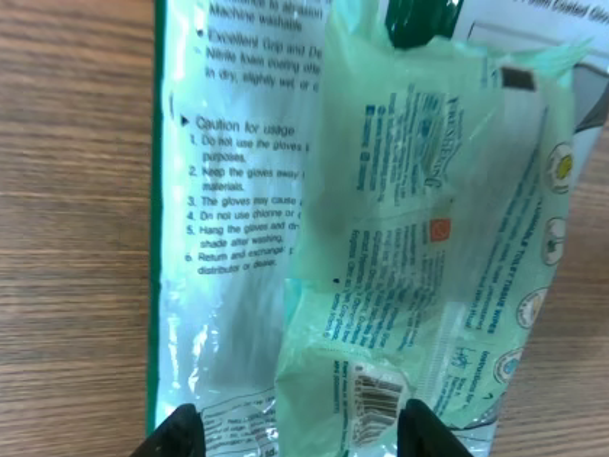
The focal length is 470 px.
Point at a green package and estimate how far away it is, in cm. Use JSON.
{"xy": [438, 180], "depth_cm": 11.0}
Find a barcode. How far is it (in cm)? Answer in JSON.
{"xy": [377, 393], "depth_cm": 12.7}
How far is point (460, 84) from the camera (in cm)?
10.6
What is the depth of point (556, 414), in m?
0.218
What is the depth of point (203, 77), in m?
0.103
